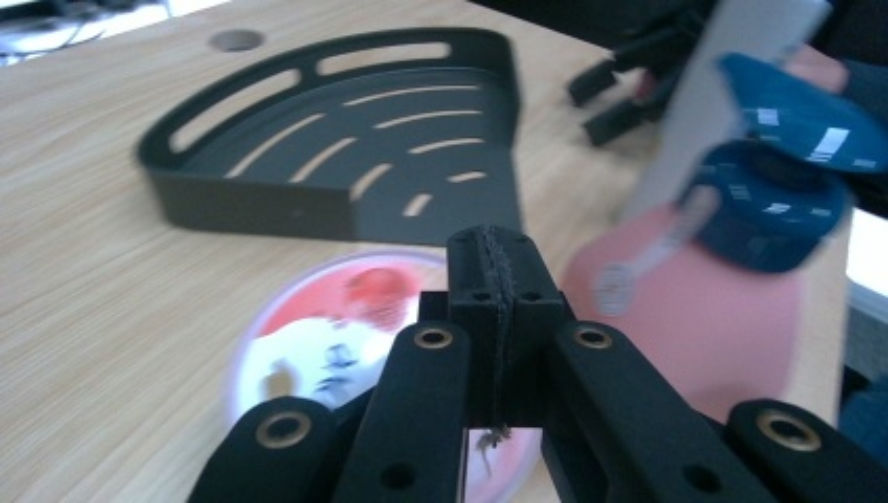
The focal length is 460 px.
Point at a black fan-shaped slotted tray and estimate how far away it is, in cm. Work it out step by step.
Position in the image: (365, 158)
Edges: (145, 137), (512, 137)
Size in pixels = 512 - 145 = 367 px
Physical size ≈ 24.1 cm
Depth = focal length · physical size / size in pixels = 460 · 24.1 / 367 = 30.2 cm
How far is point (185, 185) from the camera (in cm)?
24.2
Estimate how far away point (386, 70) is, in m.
0.40
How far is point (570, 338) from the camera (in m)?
0.07
